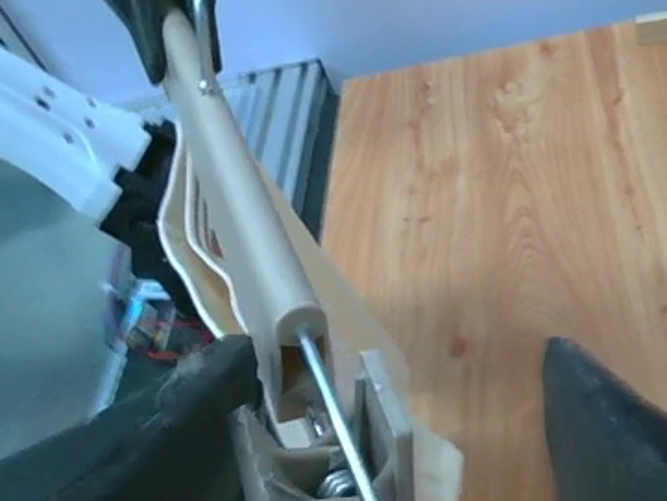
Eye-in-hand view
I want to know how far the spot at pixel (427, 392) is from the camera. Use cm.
About 52.8 centimeters from the camera.

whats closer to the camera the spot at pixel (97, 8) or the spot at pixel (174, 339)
The spot at pixel (174, 339) sits closer.

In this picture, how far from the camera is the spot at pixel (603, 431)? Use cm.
9.3 centimeters.

